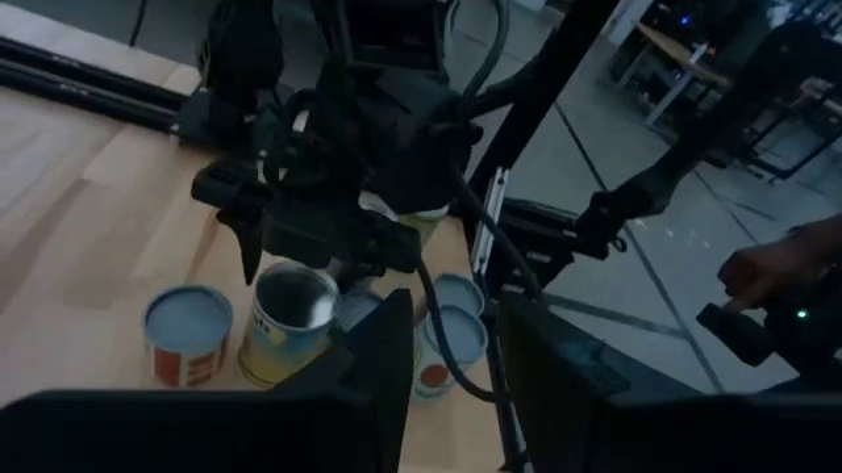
**Question:** Robot, is the can at <296, 293> under 40 centimeters from your finger tips? Write 1 for yes and 0 for no.
**Answer:** 1

